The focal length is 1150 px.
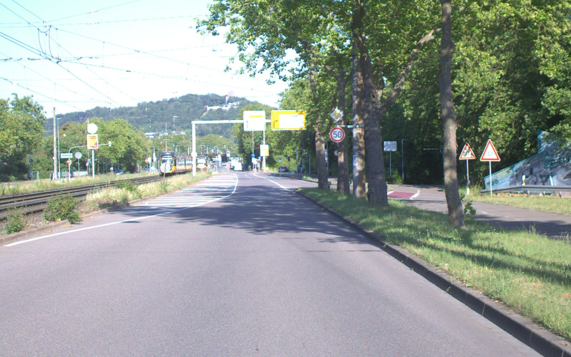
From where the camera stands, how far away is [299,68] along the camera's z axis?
62809mm

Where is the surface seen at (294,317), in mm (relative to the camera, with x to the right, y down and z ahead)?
(94, 1418, 11824)

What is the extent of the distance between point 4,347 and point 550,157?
193 feet

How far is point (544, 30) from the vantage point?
38043 mm

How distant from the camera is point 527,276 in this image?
13431mm

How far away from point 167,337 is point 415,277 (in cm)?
648

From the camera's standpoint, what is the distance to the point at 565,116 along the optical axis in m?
71.5

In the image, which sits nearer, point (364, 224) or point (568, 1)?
point (364, 224)

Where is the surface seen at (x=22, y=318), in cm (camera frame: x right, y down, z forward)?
(-260, 138, 1134)

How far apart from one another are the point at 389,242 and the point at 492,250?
3991mm

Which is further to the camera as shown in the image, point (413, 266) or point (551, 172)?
point (551, 172)

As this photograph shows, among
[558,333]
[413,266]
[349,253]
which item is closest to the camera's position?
[558,333]

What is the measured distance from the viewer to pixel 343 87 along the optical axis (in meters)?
59.3

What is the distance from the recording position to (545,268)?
49.4ft

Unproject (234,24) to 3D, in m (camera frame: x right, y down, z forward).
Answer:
(-2.19, -6.60, 49.45)

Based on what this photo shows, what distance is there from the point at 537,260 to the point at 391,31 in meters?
19.2

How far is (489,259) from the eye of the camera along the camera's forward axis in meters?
16.1

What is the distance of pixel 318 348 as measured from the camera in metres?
9.78

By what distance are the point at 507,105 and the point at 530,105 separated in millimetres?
2659

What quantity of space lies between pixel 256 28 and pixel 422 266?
3467 centimetres

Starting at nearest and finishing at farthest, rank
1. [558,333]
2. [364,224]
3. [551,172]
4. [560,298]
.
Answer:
[558,333] → [560,298] → [364,224] → [551,172]

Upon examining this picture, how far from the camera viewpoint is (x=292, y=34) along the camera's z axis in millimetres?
51795

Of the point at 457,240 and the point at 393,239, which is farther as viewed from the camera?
the point at 393,239
